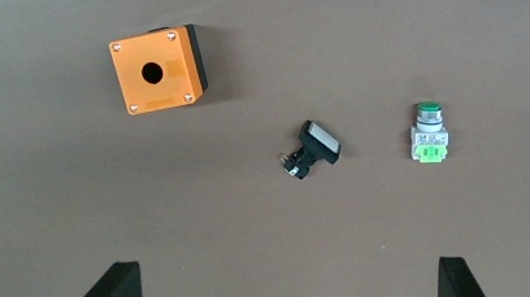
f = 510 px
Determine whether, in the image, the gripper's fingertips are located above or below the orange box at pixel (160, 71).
below
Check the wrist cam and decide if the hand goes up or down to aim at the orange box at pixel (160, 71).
up
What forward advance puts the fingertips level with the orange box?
35.5 centimeters
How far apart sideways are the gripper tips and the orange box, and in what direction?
left 15.9 centimeters
